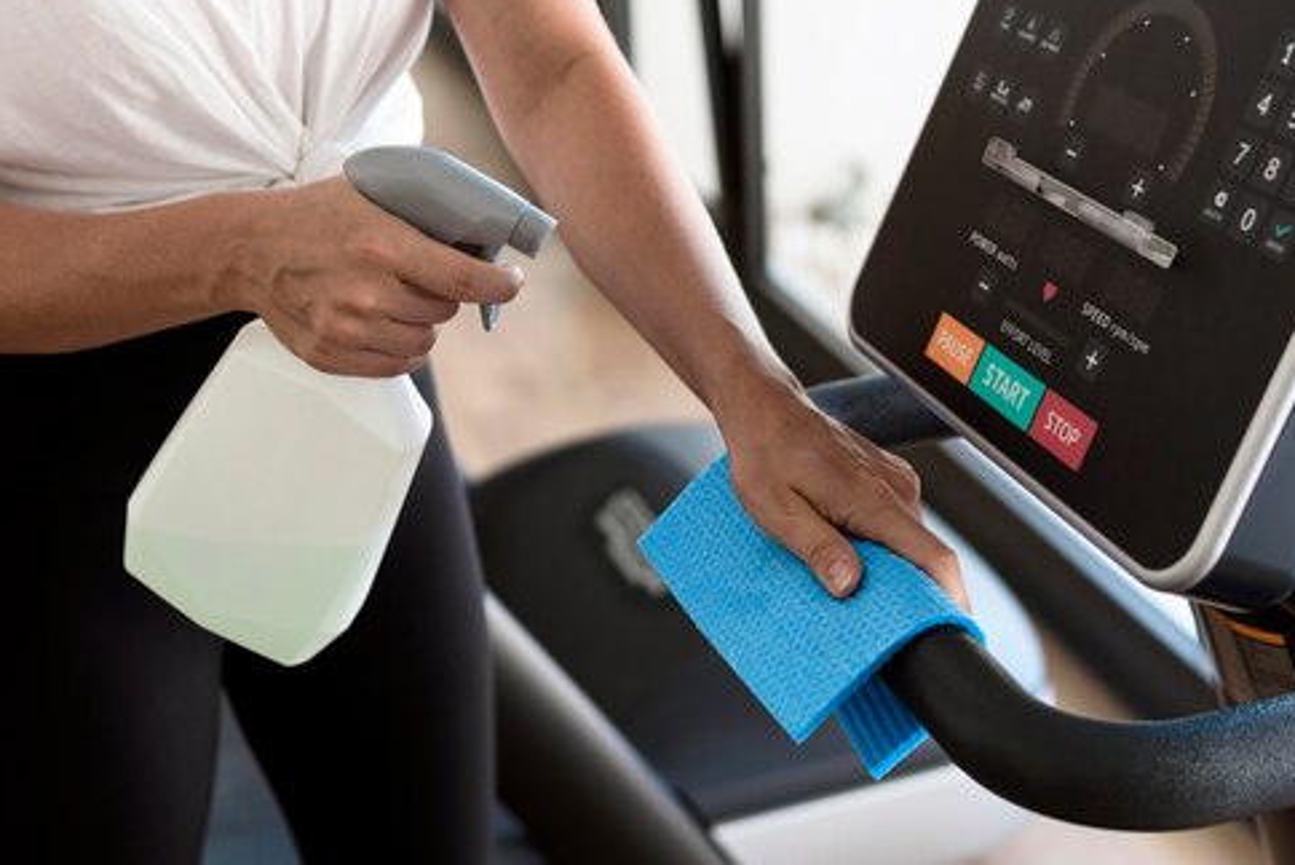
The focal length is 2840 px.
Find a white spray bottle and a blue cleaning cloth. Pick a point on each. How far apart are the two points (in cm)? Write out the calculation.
White spray bottle: pixel (306, 448), depth ≈ 150.2 cm
Blue cleaning cloth: pixel (798, 619), depth ≈ 127.8 cm
Offset across the image ≈ 26.5 cm
Depth offset = 150.2 - 127.8 = 22.4 cm
Total distance = sqrt(offset across the image^2 + depth offset^2) = sqrt(26.5^2 + 22.4^2) = 34.7 cm
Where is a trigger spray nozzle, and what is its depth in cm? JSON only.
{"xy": [450, 204], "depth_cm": 131.4}
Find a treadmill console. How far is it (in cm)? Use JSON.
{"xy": [1194, 199], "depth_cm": 125.7}
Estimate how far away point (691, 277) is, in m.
1.522
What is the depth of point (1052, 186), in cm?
133.2
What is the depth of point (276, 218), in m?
1.346
